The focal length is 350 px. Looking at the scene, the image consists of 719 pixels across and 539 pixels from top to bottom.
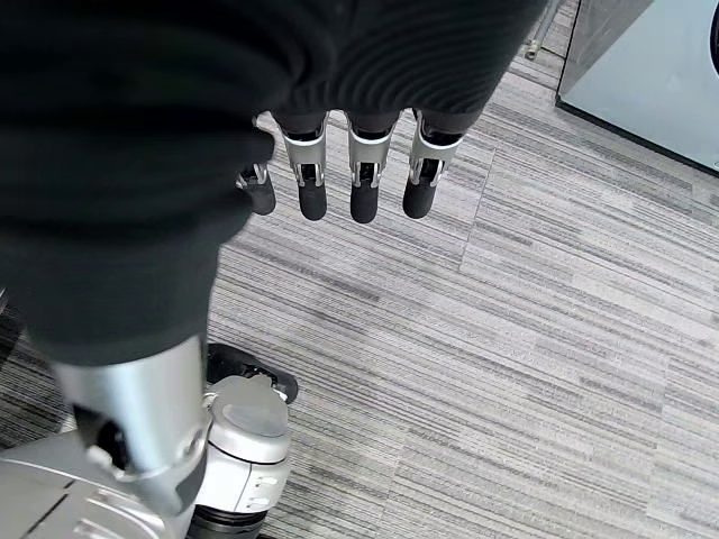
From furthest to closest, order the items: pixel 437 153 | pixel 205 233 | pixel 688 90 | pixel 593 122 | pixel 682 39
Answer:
pixel 593 122 > pixel 688 90 > pixel 682 39 > pixel 437 153 > pixel 205 233

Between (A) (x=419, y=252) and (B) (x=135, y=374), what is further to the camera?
(A) (x=419, y=252)

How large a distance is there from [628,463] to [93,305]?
0.855m

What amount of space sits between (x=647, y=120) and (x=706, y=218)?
0.835 feet

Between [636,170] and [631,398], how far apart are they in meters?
0.492

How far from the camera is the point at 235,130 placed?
0.059 m

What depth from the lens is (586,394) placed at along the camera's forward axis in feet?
2.121

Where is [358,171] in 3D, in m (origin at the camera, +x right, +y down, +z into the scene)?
(0.009, -0.053, 0.162)

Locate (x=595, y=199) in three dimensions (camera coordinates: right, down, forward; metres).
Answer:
(0.544, -0.185, 0.746)

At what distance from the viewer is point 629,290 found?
2.311ft

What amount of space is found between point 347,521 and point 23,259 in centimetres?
64.5

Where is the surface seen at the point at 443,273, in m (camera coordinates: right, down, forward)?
(0.199, -0.026, 0.678)

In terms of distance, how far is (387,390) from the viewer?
2.026ft

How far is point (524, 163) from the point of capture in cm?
75.2

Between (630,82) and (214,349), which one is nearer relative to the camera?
(214,349)

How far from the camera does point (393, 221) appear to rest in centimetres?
69.5

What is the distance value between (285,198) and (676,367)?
828 millimetres

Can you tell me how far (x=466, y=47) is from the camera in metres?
0.067

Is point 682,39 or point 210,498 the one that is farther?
point 682,39

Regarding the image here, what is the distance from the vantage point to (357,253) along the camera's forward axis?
0.672 metres

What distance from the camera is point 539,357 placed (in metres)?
0.655

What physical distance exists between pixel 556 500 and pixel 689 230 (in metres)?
0.635

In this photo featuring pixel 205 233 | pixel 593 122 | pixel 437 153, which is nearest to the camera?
pixel 205 233
